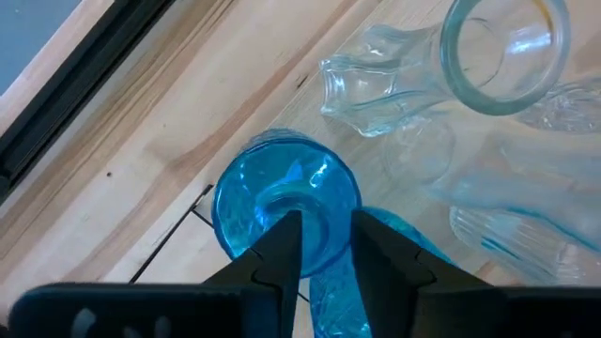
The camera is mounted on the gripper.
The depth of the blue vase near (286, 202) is 0.11 m.
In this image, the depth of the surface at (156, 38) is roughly 0.22 m.
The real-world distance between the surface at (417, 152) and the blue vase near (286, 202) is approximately 0.14 m.
